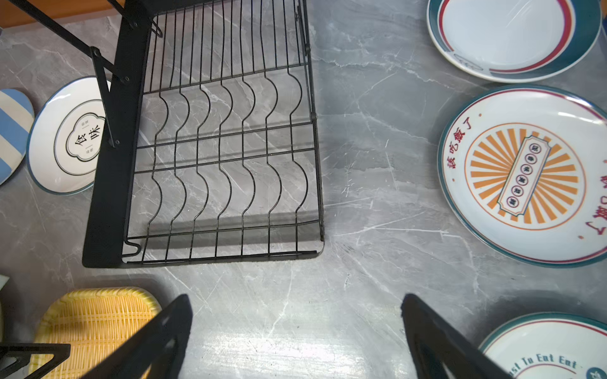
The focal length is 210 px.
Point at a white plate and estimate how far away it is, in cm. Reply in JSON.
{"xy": [64, 142], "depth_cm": 38.5}
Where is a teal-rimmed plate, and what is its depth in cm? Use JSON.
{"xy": [523, 153], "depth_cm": 26.6}
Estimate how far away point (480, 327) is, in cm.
24.2
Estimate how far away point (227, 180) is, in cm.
32.3
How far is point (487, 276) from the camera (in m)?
0.251
